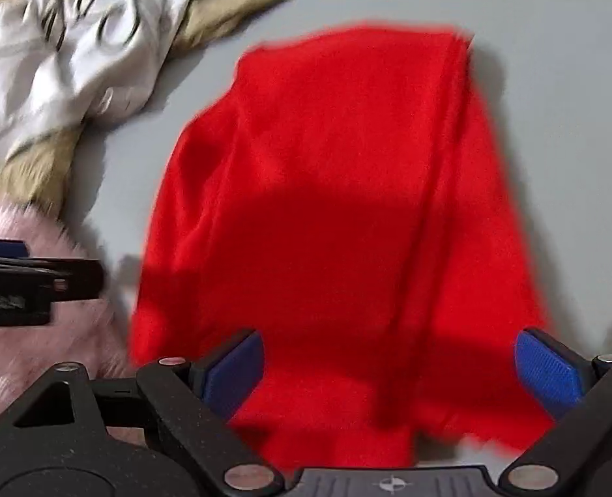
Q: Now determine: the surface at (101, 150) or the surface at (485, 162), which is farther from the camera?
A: the surface at (101, 150)
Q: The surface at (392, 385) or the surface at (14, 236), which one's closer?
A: the surface at (392, 385)
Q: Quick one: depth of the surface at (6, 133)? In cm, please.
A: 31.5 cm
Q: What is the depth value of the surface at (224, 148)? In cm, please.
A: 30.1 cm
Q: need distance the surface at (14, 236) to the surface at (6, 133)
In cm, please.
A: 10.6 cm
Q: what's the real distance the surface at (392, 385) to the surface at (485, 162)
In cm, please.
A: 13.7 cm
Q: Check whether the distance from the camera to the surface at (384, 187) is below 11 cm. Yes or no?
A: no
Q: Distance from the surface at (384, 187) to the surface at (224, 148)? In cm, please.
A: 11.0 cm
